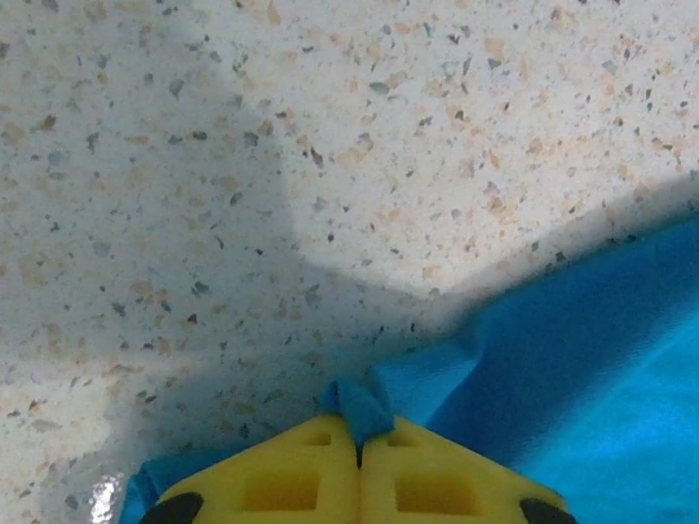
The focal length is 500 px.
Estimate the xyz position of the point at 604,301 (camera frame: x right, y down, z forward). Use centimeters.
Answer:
(6.4, 1.0, 12.5)

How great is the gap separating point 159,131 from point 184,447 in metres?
0.068

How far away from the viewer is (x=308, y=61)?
101mm

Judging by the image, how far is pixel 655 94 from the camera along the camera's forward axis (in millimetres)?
119

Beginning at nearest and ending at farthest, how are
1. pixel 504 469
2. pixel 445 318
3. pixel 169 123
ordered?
pixel 504 469 → pixel 169 123 → pixel 445 318

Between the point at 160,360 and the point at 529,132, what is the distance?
0.314 ft

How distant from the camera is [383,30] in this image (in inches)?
4.06

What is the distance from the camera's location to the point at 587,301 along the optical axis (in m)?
0.125

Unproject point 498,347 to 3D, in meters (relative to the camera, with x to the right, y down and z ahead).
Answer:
(0.037, 0.021, 0.125)

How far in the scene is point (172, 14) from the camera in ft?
0.311

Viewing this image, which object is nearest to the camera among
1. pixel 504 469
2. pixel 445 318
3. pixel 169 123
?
pixel 504 469

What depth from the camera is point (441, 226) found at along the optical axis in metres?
0.114

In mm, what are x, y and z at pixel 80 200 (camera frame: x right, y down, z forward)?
(-52, -12, 98)

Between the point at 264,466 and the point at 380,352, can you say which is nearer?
the point at 264,466

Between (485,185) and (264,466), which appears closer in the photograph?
(264,466)

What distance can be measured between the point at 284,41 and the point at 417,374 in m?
0.077

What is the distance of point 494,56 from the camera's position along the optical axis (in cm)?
10.9

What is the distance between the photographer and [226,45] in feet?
0.321

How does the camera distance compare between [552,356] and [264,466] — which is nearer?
[264,466]

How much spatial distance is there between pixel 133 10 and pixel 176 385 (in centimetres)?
7.5

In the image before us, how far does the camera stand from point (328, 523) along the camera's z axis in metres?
0.058

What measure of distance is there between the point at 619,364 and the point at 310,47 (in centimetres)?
10.2
